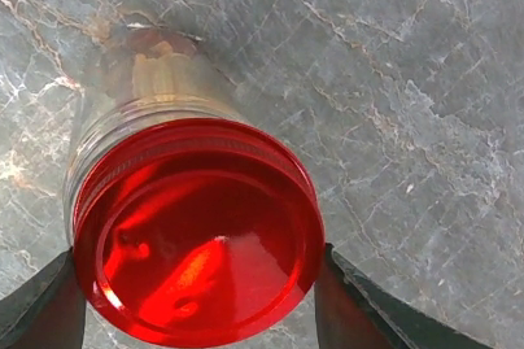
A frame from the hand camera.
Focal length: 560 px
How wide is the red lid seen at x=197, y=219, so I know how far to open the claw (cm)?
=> 6 cm
